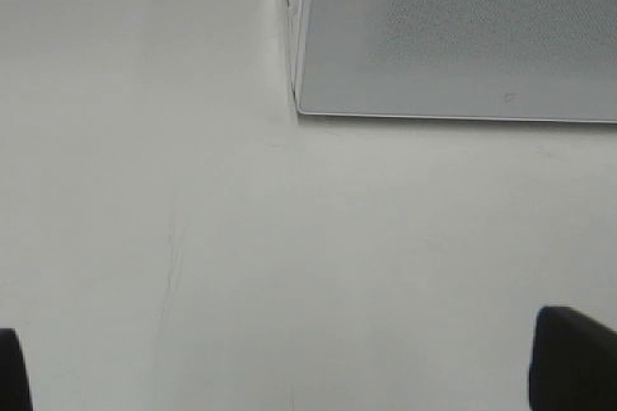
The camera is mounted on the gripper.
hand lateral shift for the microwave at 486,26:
0.154 meters right
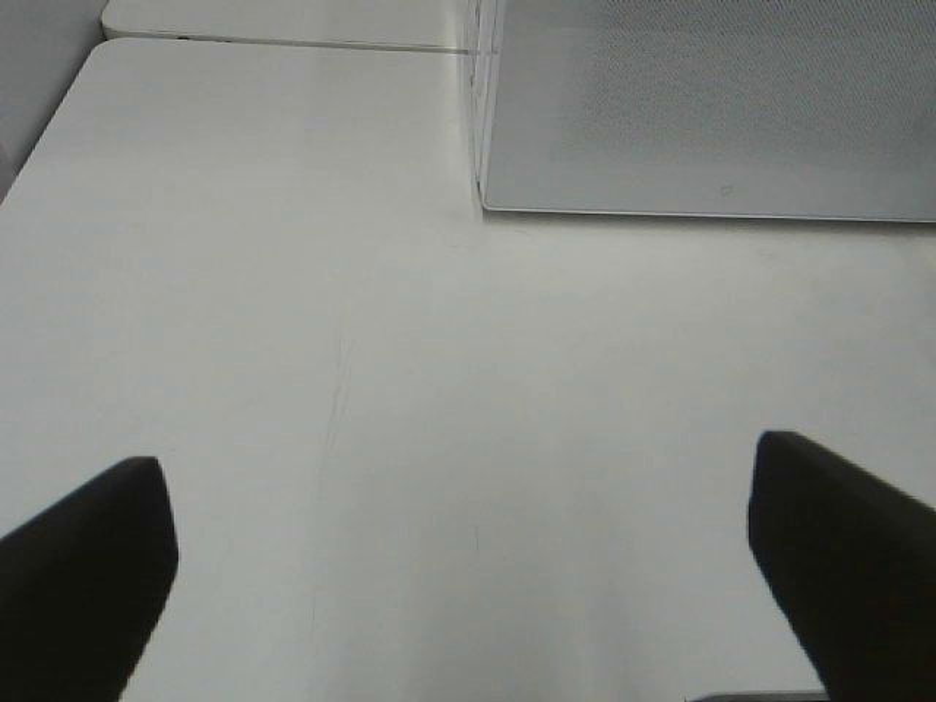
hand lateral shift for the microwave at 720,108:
0.167 meters right
